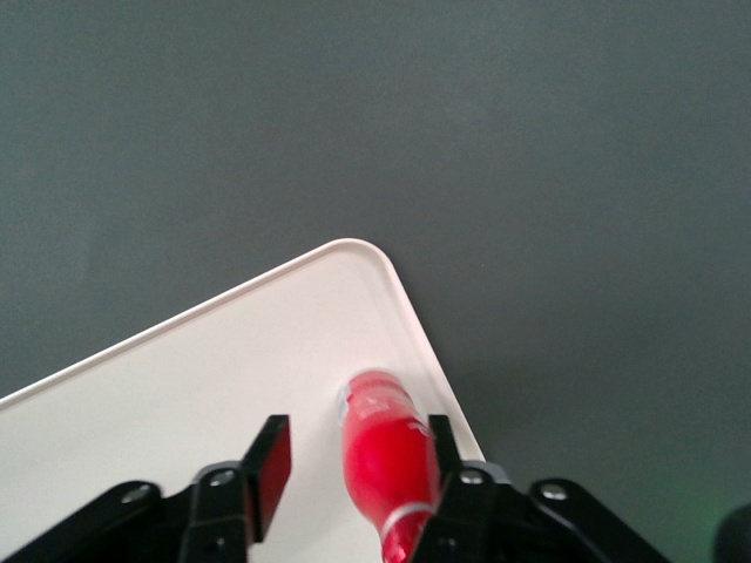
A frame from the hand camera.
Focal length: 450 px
State the lateral offset of the bottle near (x=381, y=453) with respect to the gripper tips. Give it in cm. Count right as positive.
1.0
The bottle near (x=381, y=453): how far in front of the fingers, along the direction the hand points, in cm?
2.6
